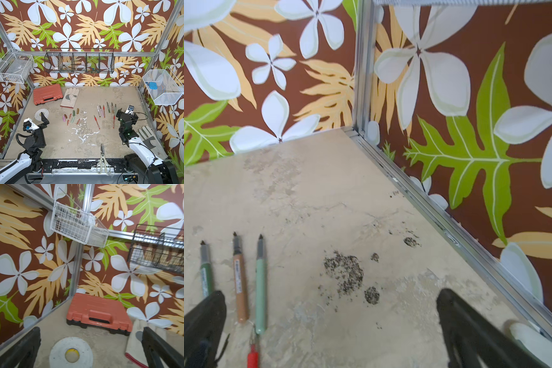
Say how far the spot at [354, 328] is from the pens at [261, 284]. Measure in inches. Answer: 4.7
In this picture, how far from the camera is the pens at [261, 284] (inches)? Answer: 9.5
How far is the spot at [299, 28] from me, looking through this camera (inches)? Answer: 15.9
Check whether the distance from the camera to the spot at [534, 49] exceeds 24 inches. Answer: No.
Which is farther from the spot the photo was taken from, the spot at [359, 257] or the spot at [232, 92]? Answer: spot at [232, 92]
Of the spot at [449, 328] and the spot at [354, 328], which sits deeper in the scene? Answer: spot at [354, 328]
What's the distance to the spot at [415, 146] from the camera position (inches)? Answer: 18.1
What's the as-the-crow-flies distance from the spot at [232, 92] to the spot at [449, 328] (inches)? Answer: 19.4
